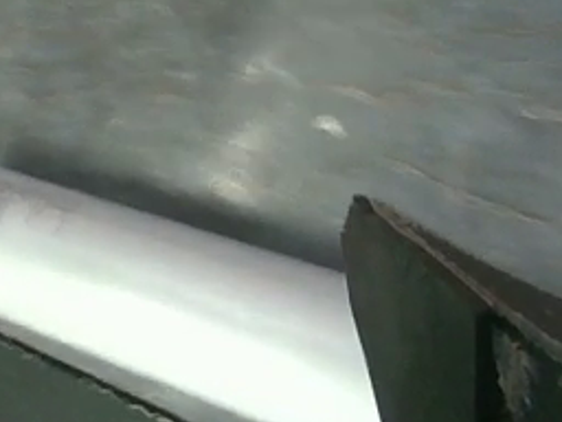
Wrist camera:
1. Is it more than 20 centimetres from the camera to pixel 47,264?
yes
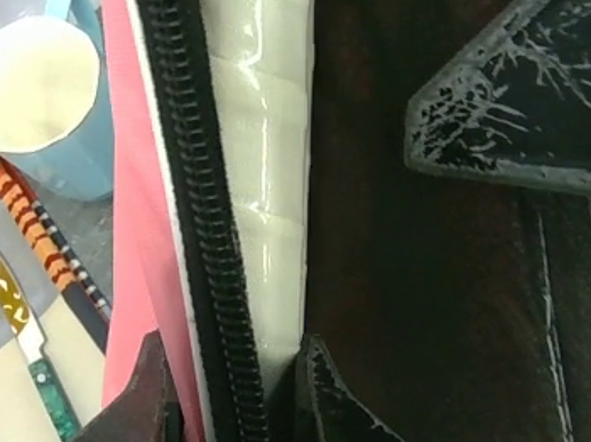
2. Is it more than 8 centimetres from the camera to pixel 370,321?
yes
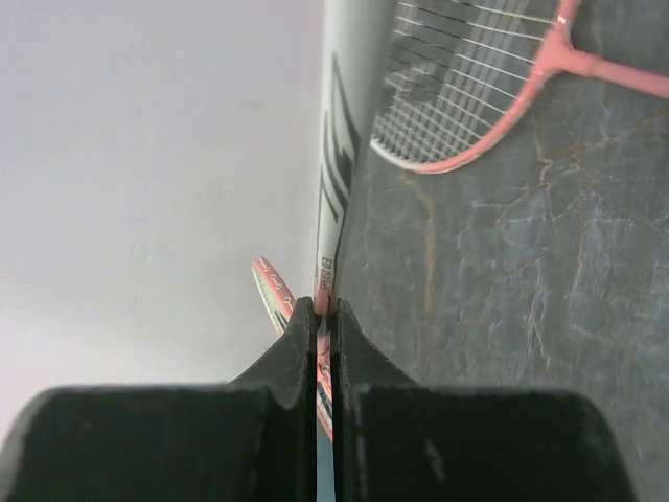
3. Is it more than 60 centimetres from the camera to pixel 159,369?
no
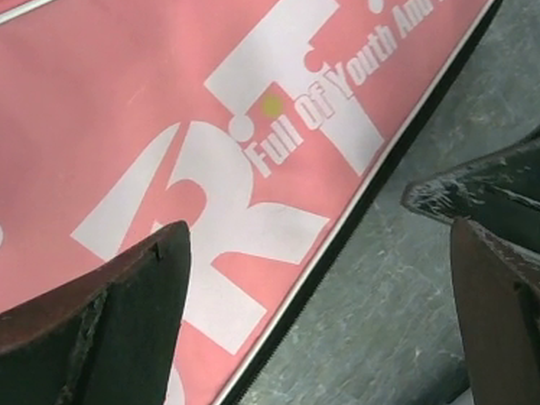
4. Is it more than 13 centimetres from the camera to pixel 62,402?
no
